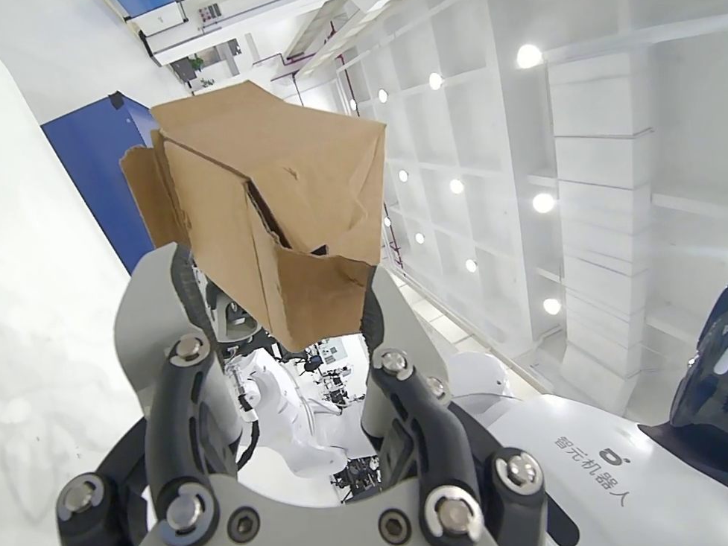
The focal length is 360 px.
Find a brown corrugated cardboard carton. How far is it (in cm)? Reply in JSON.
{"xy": [272, 191], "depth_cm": 13.1}
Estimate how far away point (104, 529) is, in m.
0.062
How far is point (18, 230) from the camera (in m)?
0.419
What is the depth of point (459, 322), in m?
6.337
